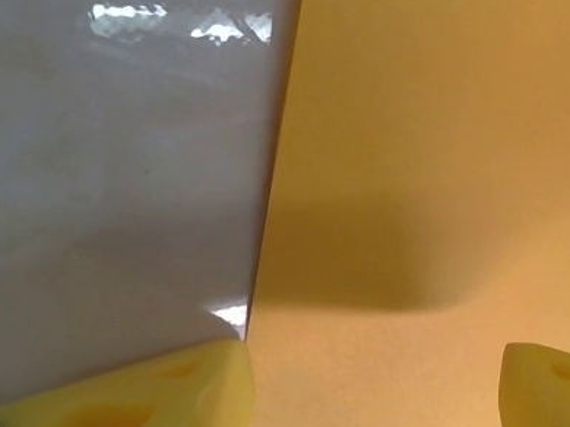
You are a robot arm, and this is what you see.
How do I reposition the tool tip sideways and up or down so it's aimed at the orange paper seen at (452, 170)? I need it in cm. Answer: Right: 1.4 centimeters, up: 2.3 centimeters.
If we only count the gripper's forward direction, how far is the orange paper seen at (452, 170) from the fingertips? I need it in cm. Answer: 2.6 centimeters.
